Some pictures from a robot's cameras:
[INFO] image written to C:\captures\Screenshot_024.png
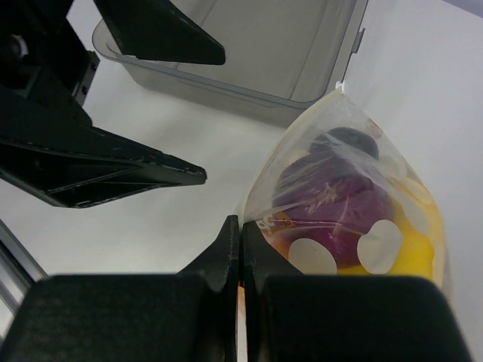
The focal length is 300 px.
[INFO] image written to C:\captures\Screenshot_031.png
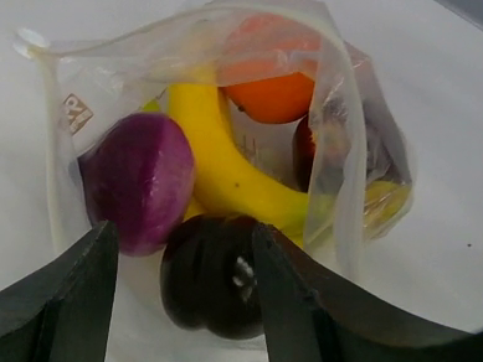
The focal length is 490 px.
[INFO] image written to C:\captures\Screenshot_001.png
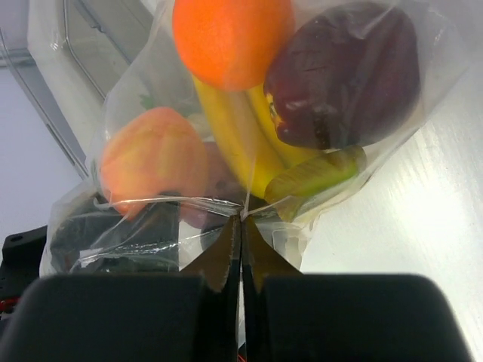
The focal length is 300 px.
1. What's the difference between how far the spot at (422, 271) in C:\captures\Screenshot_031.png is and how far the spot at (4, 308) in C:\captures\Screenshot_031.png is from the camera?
Roughly 28.4 centimetres farther from the camera.
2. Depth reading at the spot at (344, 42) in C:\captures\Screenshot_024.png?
It's roughly 34.4 centimetres from the lens.
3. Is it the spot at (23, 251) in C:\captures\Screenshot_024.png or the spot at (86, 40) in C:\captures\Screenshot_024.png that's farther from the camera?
the spot at (86, 40) in C:\captures\Screenshot_024.png
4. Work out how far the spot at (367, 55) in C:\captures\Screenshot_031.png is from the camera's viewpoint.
Looks like 46.5 centimetres.
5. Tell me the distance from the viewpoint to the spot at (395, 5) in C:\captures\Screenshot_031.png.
51.5 centimetres or so.
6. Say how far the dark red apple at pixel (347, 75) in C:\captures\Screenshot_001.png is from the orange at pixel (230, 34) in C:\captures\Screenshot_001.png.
They're about 6.6 centimetres apart.
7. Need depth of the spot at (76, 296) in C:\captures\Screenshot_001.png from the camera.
It's roughly 3.2 centimetres from the lens.
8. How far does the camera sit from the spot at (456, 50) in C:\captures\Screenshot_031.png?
50.3 centimetres or so.
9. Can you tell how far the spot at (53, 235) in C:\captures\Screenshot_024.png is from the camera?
That's 35.3 centimetres.
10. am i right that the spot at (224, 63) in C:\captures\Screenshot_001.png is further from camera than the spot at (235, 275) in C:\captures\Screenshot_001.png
yes
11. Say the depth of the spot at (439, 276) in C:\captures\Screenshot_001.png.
22.9 centimetres, roughly.
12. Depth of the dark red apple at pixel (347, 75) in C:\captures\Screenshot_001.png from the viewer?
Close to 15.9 centimetres.
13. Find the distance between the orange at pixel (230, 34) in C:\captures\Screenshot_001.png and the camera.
Somewhere near 15.3 centimetres.
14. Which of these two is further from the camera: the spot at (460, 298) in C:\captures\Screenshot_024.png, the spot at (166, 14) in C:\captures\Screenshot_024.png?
The farther one is the spot at (460, 298) in C:\captures\Screenshot_024.png.
